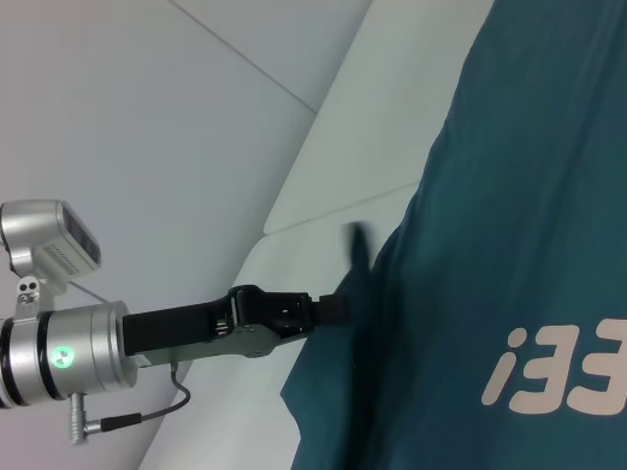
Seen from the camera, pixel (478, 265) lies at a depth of 52.1 cm.
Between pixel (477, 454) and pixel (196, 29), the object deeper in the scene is pixel (196, 29).
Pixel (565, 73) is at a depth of 56.2 cm.
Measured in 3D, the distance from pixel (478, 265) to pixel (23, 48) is 62.4 cm.
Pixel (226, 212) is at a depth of 98.2 cm.
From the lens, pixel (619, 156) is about 46.0 cm away.
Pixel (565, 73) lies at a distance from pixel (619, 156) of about 12.5 cm.
